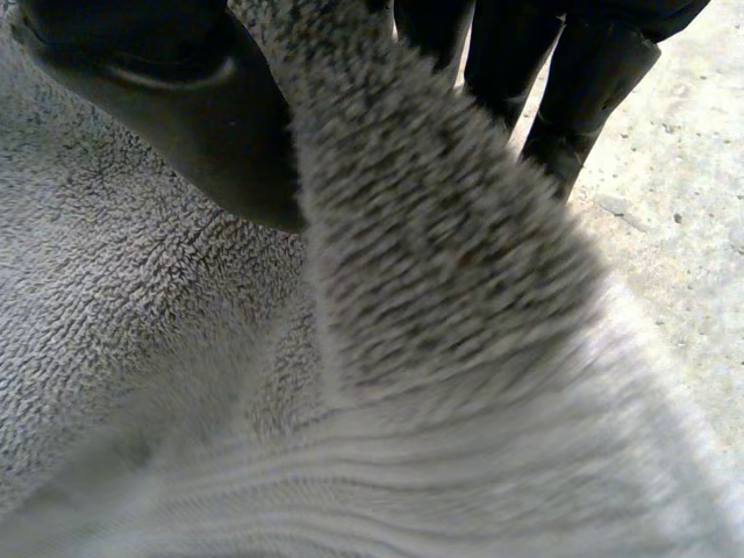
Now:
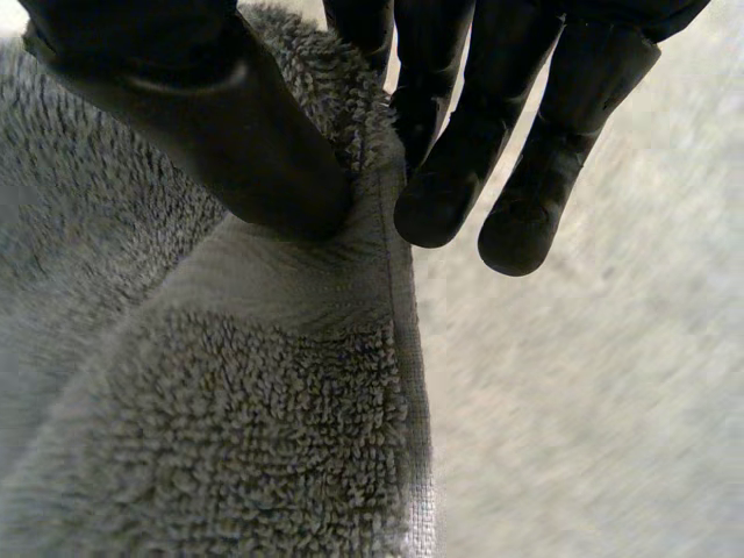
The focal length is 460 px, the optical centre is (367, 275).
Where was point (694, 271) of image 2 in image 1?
out of view
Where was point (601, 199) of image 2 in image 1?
[665, 135]
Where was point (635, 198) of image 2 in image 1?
[706, 130]
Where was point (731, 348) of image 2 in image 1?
out of view
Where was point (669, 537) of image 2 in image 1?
out of view
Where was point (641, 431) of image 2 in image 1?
[732, 394]
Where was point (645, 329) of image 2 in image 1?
[729, 277]
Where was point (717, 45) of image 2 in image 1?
out of view
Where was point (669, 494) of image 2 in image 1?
out of view
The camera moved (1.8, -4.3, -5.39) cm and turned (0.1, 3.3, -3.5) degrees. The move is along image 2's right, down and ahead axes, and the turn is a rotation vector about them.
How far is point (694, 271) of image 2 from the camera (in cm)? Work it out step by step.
Match in image 1: out of view, so can't triangulate
Depth by eye ≈ 59.1 cm
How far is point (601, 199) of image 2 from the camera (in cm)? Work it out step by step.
Match in image 1: (665, 135)
Lens distortion: small
Corrected for the turn = (665, 135) rotated by (-0.1, -3.3, 3.5) degrees = (636, 158)
Shift in y = 158 - 199 = -41 px
Pixels from centre = 158 - 275 = -117 px
Depth = (focal length * move down - pixels from centre * move ahead) / shift = (460 * (-4.3) - (-117) * (-5.39)) / (-41) = (-1978 - 630.63) / (-41) = -2608.63 / (-41) = 63.6 cm
